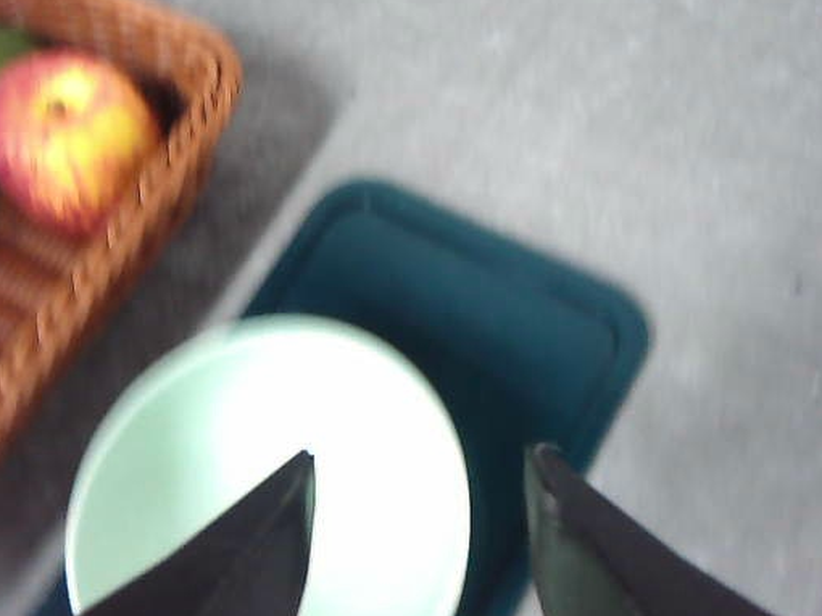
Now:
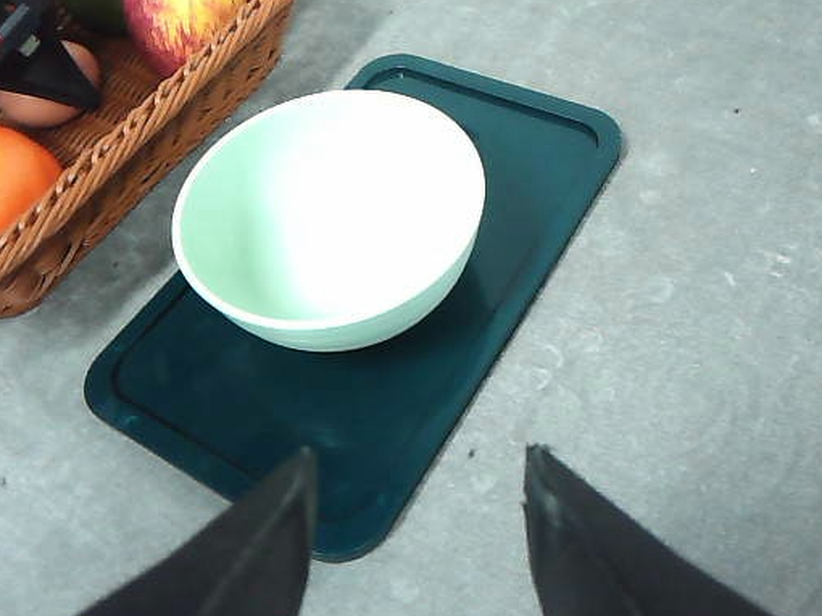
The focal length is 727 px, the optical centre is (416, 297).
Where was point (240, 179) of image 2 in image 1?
[157, 462]
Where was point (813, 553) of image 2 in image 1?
out of view
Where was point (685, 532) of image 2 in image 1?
out of view
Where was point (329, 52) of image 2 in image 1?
[275, 160]
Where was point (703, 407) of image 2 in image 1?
out of view
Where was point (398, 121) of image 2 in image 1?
[358, 385]
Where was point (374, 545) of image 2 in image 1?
out of view
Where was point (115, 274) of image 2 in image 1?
[22, 513]
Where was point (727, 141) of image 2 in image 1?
[784, 338]
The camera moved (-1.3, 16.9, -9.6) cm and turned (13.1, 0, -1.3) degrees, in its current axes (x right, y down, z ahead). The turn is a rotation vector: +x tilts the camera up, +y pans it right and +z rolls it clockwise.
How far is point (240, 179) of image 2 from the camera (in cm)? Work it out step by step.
In image 1: (157, 462)
Lens distortion: small
With the camera's turn undone = (157, 462) rotated by (-13.1, 0, 1.3) degrees = (130, 643)
Parallax in y = 643 − 179 = 464 px
Pixels from centre = 643 − 297 = 346 px
Depth = (focal length × move down − pixels from centre × move ahead) ÷ parallax = (727 × 16.9 − 346 × (-9.6)) ÷ 464 = (12286.3 − (-3321.6)) ÷ 464 = 15607.9 ÷ 464 = 33.6 cm
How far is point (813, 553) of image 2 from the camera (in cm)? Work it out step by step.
In image 1: out of view, so can't triangulate
Depth ≈ 26.8 cm
